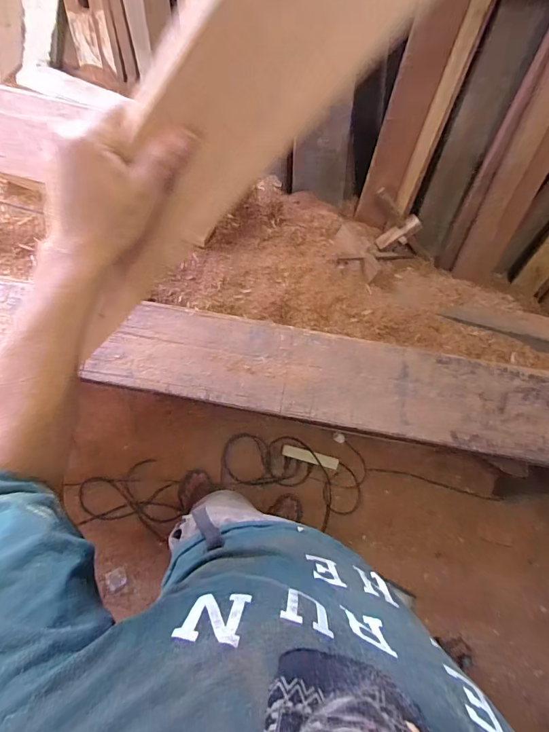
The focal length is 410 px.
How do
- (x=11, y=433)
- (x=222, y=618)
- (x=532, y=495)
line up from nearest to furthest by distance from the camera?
(x=222, y=618) < (x=11, y=433) < (x=532, y=495)

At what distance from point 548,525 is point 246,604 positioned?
5.369 ft

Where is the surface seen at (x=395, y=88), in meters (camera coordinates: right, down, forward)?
(0.291, -0.671, 0.984)

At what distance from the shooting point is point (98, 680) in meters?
0.213

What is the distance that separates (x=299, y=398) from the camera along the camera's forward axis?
861 millimetres

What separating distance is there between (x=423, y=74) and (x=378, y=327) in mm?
608

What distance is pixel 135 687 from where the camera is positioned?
213 millimetres

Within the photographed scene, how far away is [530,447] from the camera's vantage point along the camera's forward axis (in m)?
0.844

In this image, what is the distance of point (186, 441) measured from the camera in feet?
5.050

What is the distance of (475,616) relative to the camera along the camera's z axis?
59.62 inches

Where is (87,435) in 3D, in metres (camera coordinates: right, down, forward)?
(-0.714, 0.265, 1.552)

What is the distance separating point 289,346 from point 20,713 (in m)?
0.763

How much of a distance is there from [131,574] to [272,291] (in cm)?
109.1

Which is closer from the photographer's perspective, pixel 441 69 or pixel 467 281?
pixel 441 69

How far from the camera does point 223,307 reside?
108.5cm

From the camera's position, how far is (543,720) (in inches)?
55.42

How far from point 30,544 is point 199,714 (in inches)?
6.37

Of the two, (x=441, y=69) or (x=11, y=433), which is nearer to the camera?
(x=11, y=433)

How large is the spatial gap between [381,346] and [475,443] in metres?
0.279

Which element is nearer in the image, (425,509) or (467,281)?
(467,281)

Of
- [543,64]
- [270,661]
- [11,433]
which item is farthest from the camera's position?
[543,64]

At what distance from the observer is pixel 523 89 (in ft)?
2.976

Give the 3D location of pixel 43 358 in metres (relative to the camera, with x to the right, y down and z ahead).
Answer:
(-0.195, -0.007, 0.343)
